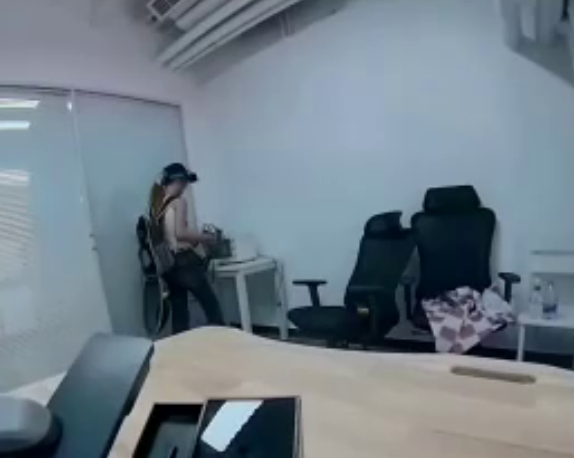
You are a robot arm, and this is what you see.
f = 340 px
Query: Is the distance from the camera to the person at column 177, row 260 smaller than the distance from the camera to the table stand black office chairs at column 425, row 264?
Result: No
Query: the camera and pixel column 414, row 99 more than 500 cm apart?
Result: No
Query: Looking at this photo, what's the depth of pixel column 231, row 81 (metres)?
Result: 3.238 m.
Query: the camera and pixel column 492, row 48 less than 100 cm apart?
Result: No
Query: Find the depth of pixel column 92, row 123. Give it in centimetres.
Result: Estimated at 264.1 cm.
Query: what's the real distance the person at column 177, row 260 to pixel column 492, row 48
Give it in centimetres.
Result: They're about 256.2 cm apart.
